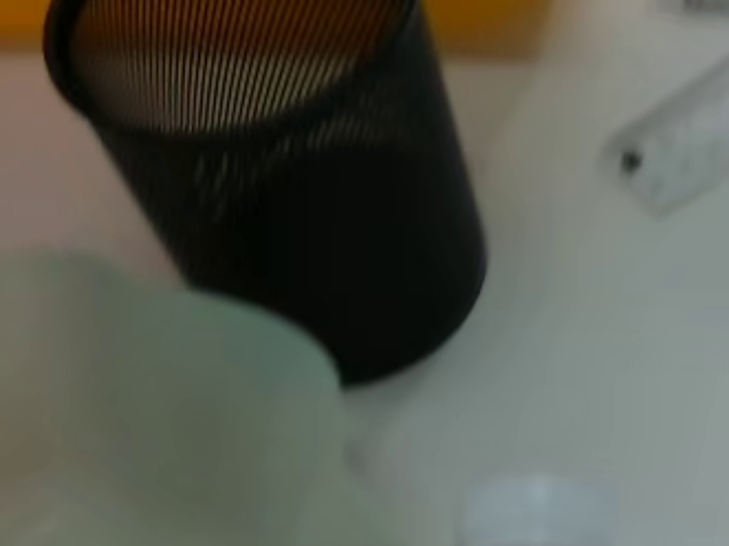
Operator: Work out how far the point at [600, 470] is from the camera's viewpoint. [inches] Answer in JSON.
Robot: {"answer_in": 12.5}
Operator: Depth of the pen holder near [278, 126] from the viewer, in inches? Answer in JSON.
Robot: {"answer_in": 10.4}
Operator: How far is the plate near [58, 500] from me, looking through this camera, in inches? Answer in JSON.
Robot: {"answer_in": 13.3}
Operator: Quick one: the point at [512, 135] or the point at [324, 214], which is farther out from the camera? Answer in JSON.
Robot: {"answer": "point at [512, 135]"}
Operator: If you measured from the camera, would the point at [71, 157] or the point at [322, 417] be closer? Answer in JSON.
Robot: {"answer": "point at [322, 417]"}
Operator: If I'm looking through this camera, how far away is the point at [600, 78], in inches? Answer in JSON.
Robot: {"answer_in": 15.4}
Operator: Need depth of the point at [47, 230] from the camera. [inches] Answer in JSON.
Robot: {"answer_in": 15.9}
